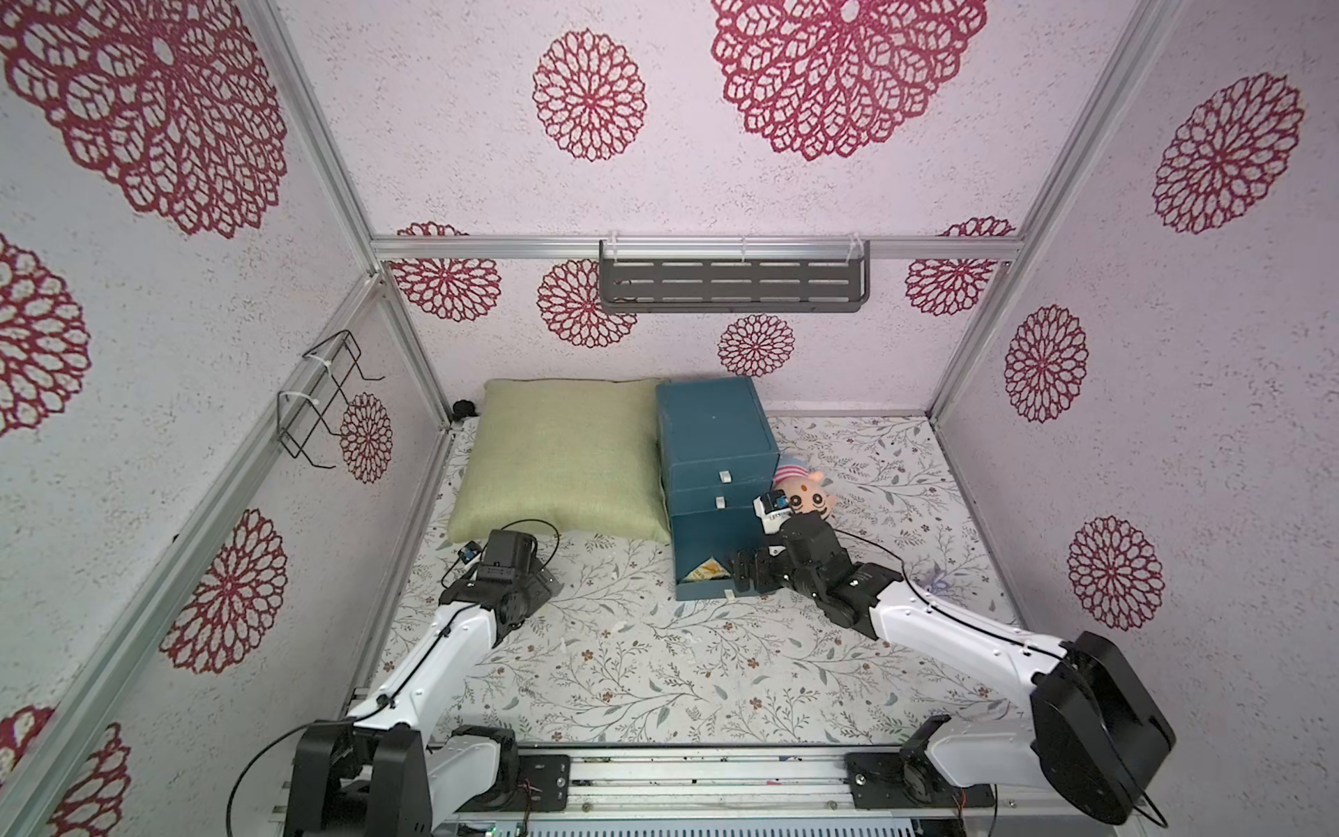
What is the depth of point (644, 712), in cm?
82.4
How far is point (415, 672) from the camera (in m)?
0.489
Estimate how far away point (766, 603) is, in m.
0.937
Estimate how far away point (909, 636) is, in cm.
57.0
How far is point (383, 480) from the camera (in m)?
1.030
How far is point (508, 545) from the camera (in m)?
0.692
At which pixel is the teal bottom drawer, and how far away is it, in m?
(720, 535), 0.953 m
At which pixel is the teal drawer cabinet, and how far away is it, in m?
(718, 442), 0.894 m
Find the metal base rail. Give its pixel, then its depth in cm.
(917, 785), 66.4 cm
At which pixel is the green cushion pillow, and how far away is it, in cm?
(593, 464), 98.8 cm
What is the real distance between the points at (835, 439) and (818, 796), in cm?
72.5
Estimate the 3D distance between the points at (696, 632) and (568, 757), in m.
0.277
